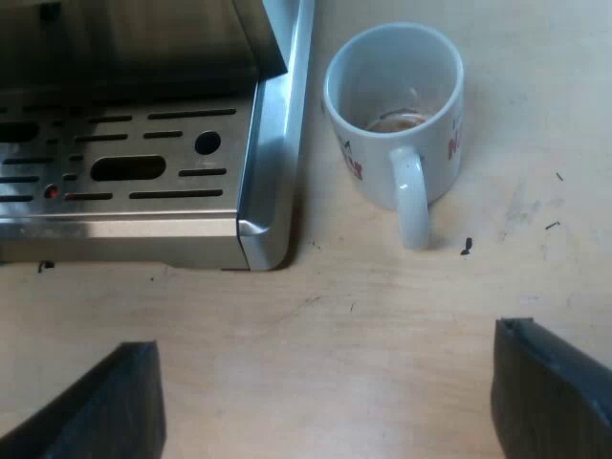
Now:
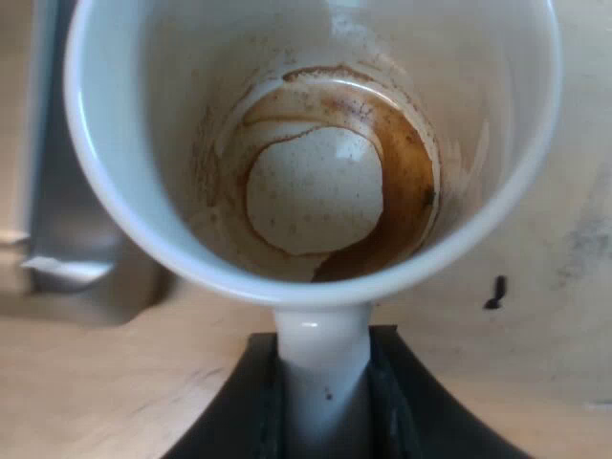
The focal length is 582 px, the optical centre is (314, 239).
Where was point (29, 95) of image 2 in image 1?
[237, 155]
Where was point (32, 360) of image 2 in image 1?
[224, 297]
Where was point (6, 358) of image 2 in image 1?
[211, 297]
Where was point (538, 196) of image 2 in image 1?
[486, 197]
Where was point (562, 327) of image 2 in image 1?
[505, 260]
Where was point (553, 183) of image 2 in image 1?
[493, 189]
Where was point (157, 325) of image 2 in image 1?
[287, 276]
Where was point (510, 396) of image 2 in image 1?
[478, 298]
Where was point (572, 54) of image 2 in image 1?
[498, 128]
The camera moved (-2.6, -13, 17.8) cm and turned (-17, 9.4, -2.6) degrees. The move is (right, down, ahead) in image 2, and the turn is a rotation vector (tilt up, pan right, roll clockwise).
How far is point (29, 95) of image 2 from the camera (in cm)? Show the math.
Match in image 1: (237, 155)
Lens distortion: small
With the camera's turn undone = (237, 155) rotated by (17, -9.4, 2.6) degrees = (132, -49)
Disparity in y = -49 - 95 = -144 px
Pixels from centre = -49 - 239 = -288 px
Depth = (focal length * move down - pixels from centre * move ahead) / disparity = (582 * (-13) - (-288) * 17.8) / (-144) = (-7566 - (-5126.4)) / (-144) = -2439.6 / (-144) = 16.9 cm
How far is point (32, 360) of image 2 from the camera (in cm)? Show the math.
Match in image 1: (224, 297)
Lens distortion: small
With the camera's turn undone = (224, 297) rotated by (17, -9.4, 2.6) degrees = (121, 114)
Disparity in y = 114 - 360 = -246 px
Pixels from centre = 114 - 239 = -125 px
Depth = (focal length * move down - pixels from centre * move ahead) / disparity = (582 * (-13) - (-125) * 17.8) / (-246) = (-7566 - (-2225)) / (-246) = -5341 / (-246) = 21.7 cm
